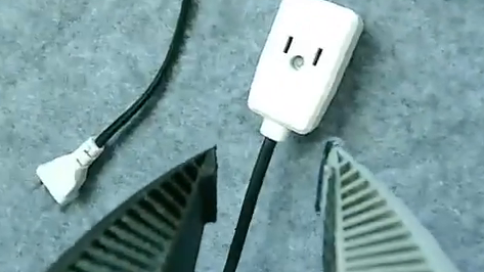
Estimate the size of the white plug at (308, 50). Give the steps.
Real span ≈ 5.7 cm
Edge pixels: (274, 139), (327, 1)
Span in the image = sqrt((327 - 274)^2 + (139 - 1)^2) = 148 px
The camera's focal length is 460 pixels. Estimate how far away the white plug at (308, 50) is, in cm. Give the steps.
Depth = focal length * real span / span in the image = 460 * 5.7 / 148 = 17.7 cm
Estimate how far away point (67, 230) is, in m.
0.256
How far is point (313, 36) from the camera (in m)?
0.172
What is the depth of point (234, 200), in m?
0.218
